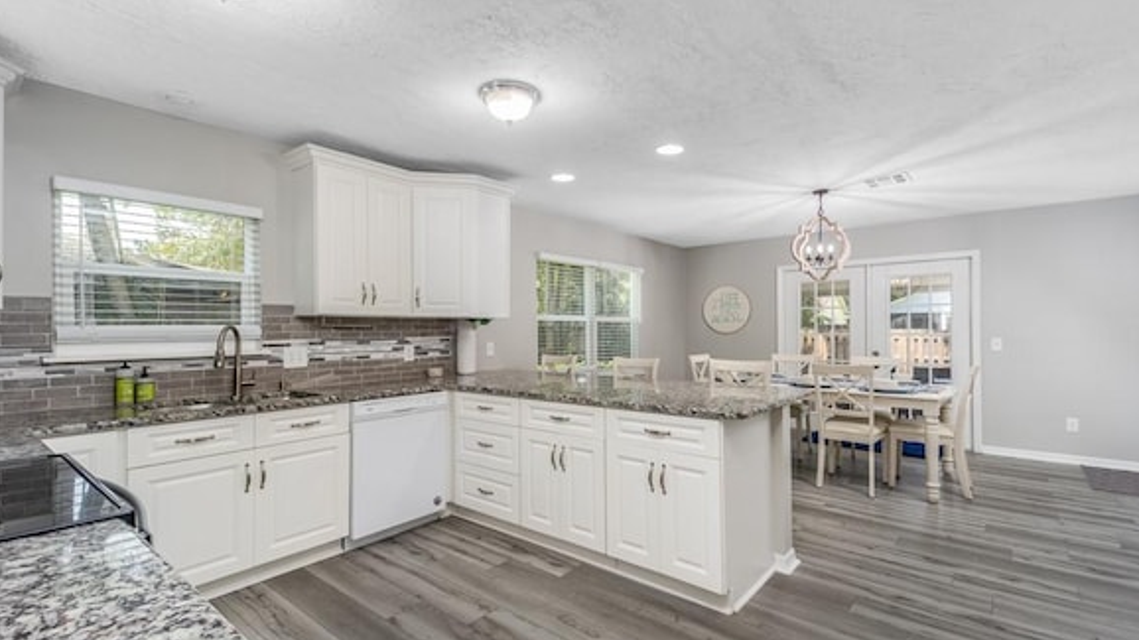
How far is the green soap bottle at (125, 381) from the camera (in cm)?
256.4
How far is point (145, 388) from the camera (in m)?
2.611
